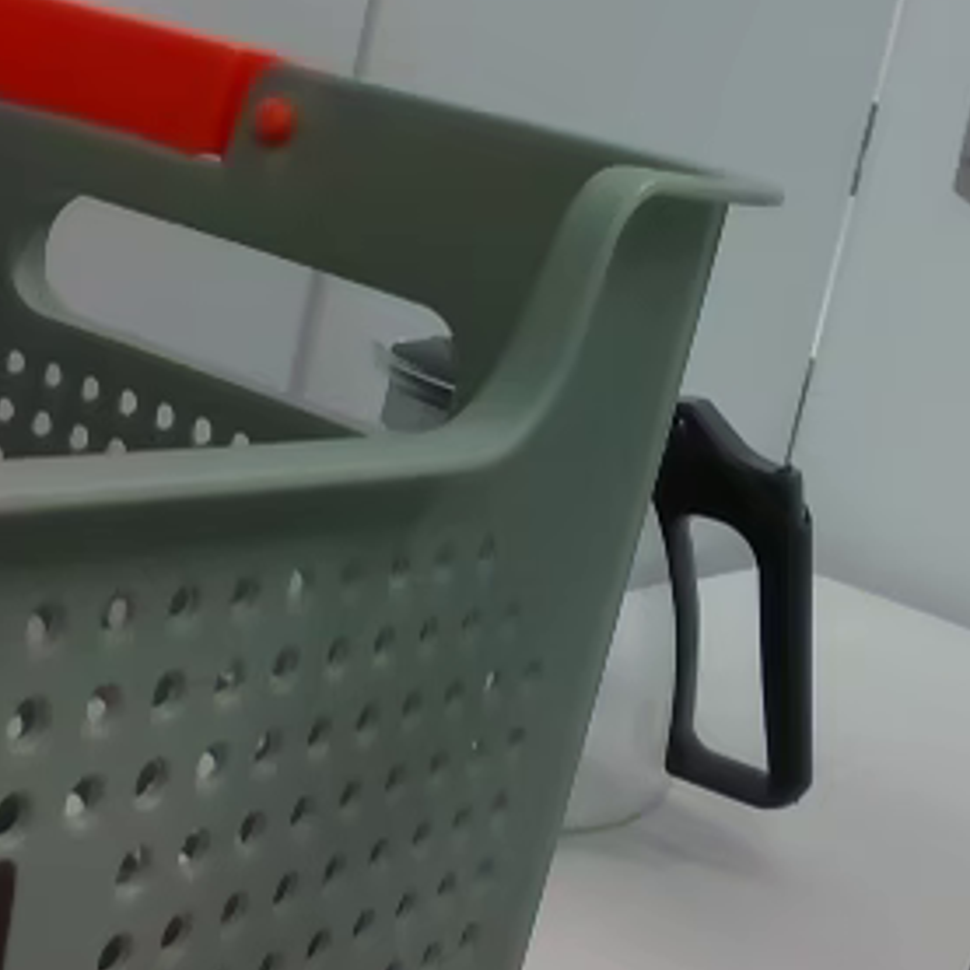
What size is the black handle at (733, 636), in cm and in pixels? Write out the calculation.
Physical span: about 10.0 cm
Opposite edges: (733, 432), (733, 796)
Span in the image = 796 - 432 = 364 px
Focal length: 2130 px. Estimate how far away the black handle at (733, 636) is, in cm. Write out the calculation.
Depth = focal length * physical span / span in the image = 2130 * 10.0 / 364 = 58.5 cm
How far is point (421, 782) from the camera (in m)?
0.287
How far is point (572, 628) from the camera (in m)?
0.315
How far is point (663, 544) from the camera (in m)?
0.591
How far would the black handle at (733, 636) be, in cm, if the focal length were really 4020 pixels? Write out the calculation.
Depth = focal length * physical span / span in the image = 4020 * 10.0 / 364 = 110.4 cm
